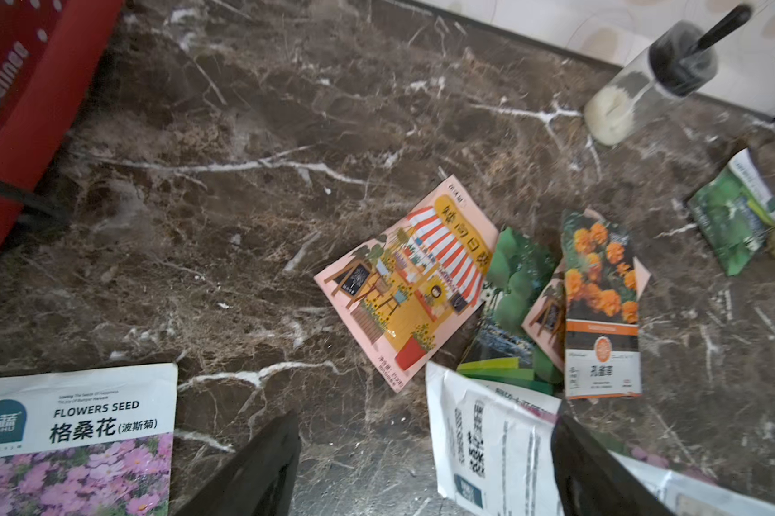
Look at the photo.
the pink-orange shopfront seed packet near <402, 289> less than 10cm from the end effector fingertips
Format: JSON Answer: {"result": false}
